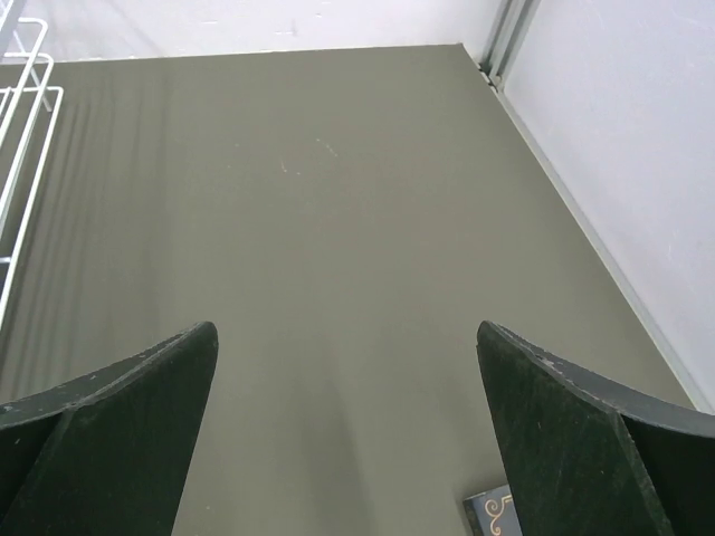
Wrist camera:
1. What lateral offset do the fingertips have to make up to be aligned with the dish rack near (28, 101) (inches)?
Left by 12.0 inches.
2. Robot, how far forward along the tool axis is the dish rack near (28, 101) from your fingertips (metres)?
0.305 metres.
